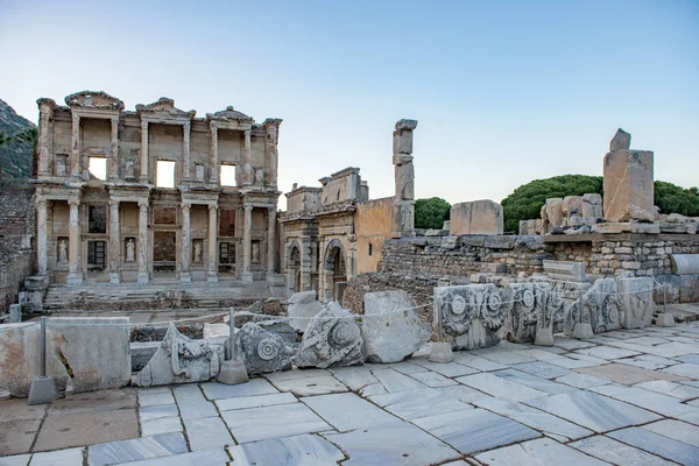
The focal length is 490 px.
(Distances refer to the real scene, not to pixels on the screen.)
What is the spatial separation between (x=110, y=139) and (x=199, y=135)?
14.7 feet

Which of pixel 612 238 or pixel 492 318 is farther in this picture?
pixel 612 238

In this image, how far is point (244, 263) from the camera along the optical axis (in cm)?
2631

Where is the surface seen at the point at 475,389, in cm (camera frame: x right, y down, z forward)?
(123, 152, 478)

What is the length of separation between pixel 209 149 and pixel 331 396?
2446 centimetres

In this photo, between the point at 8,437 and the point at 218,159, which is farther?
the point at 218,159

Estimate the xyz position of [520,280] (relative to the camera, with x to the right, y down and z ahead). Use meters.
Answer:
(3.16, 0.87, 9.12)

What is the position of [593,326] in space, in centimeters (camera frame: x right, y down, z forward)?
(377, 145, 760)

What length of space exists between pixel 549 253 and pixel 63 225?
23296 millimetres

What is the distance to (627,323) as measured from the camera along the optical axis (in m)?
8.02

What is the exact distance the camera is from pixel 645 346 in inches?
265

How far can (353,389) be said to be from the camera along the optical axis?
4805 mm

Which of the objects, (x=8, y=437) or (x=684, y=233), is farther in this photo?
(x=684, y=233)

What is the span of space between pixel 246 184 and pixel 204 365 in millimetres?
22176

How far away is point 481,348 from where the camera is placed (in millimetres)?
6535

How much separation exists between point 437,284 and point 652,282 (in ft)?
13.2

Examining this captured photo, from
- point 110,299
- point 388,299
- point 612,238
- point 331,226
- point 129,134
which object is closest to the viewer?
point 388,299

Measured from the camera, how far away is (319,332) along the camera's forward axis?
5660 mm

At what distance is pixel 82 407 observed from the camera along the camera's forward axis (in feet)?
13.9

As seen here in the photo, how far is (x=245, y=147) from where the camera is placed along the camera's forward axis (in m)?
26.8

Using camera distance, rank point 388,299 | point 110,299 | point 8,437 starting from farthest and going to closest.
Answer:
point 110,299
point 388,299
point 8,437

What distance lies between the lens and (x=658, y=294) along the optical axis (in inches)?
366

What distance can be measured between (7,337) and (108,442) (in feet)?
6.02
